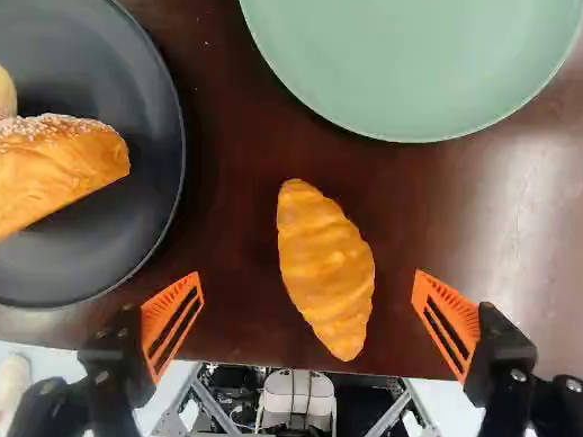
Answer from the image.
> Is the croissant at (325,270) nearer to the camera than the black plate at (83,246), or the other way round? Use a full sentence.
Looking at the black plate at (83,246) and the croissant at (325,270), the camera sits closer to the croissant.
> what is distance of the empty pale green plate at (414,33) to the camera
Use a full sentence.
The empty pale green plate at (414,33) sits 198 millimeters from the camera.
> Find the depth of the surface at (366,228). Use a full sentence.
The image puts the surface at (366,228) at a depth of 221 millimeters.
> How far away from the viewer does the surface at (511,145) sit? Use a full sentence.
The estimated depth of the surface at (511,145) from the camera is 208 millimeters.
> I'd like to know which is nearer the camera: the surface at (447,421) or the surface at (460,61). Use a full sentence.
Looking at the surface at (447,421) and the surface at (460,61), the camera sits closer to the surface at (460,61).
